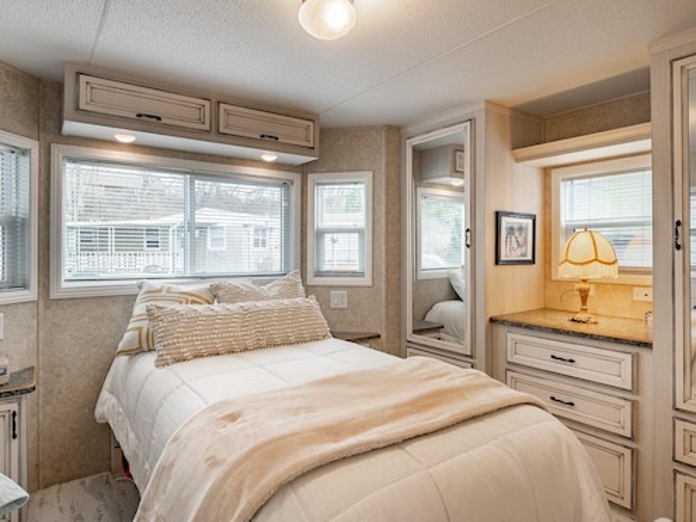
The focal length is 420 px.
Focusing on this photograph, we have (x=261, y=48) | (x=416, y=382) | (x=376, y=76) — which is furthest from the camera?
(x=376, y=76)

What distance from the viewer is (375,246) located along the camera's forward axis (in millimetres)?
3506

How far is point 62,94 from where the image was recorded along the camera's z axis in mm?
2503

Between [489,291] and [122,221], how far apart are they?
261 centimetres

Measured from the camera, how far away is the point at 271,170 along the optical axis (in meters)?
3.39

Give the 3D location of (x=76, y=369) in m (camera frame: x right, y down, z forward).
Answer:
(-1.72, 0.69, 2.57)

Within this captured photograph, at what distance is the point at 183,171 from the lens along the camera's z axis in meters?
3.02

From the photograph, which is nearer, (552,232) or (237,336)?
(237,336)

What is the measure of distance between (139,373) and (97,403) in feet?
2.40

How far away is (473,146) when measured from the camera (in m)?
3.00

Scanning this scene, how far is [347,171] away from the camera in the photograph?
352 centimetres

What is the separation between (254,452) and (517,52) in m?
2.27

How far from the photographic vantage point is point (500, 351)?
2947mm

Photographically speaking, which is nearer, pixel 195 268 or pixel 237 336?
pixel 237 336

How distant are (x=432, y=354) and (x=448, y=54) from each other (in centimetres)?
216

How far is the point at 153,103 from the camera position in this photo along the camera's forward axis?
249cm

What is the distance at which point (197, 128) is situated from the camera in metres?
2.66

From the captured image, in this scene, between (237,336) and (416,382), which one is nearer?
(416,382)

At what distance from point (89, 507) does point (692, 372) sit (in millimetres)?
3245

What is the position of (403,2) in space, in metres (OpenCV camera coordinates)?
(0.23, -1.10, 1.75)

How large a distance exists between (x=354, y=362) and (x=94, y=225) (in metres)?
1.96

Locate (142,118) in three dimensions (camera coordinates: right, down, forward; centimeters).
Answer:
(-125, -87, 245)

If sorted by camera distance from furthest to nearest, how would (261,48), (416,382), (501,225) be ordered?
(501,225)
(261,48)
(416,382)
